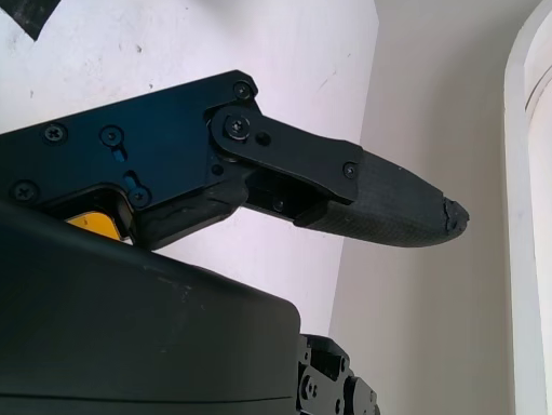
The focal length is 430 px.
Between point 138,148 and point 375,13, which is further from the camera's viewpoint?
point 375,13

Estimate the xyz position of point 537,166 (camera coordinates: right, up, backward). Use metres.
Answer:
(0.536, 0.083, -0.873)

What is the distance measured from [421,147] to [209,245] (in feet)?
2.118

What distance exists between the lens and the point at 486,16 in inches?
38.06

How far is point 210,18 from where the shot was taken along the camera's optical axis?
1.237 feet

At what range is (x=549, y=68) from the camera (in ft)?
3.084

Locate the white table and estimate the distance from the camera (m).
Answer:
(269, 35), 0.478 m

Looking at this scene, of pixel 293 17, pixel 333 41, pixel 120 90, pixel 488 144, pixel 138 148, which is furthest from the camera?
pixel 488 144

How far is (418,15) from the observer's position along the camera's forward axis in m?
1.016

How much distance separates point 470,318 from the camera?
740 millimetres

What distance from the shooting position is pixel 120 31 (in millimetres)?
283

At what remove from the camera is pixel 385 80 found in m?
0.966

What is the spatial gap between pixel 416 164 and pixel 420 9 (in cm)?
42.6

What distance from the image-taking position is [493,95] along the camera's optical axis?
0.889 meters

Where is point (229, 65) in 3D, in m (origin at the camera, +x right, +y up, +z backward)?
(-0.044, 0.135, -0.401)

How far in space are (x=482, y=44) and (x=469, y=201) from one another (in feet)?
1.254

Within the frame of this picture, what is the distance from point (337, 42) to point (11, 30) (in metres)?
0.577

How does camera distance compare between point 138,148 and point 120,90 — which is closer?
point 138,148
